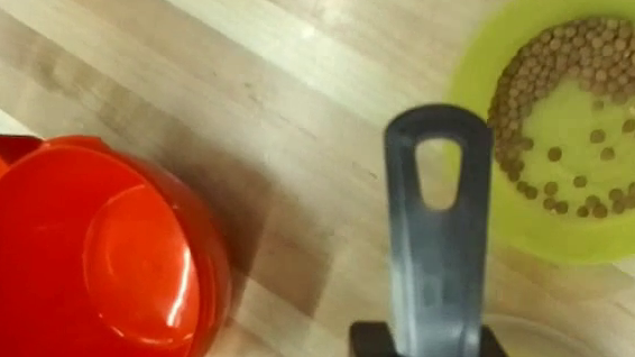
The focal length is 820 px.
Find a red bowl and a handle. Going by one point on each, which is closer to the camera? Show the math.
Red bowl: pixel (93, 263), depth ≈ 47.8 cm
Handle: pixel (438, 235), depth ≈ 14.7 cm
Comparison: 14.7 < 47.8
Closer: handle
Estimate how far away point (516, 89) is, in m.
0.376
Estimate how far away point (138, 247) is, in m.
0.468
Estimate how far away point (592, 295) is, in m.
0.383
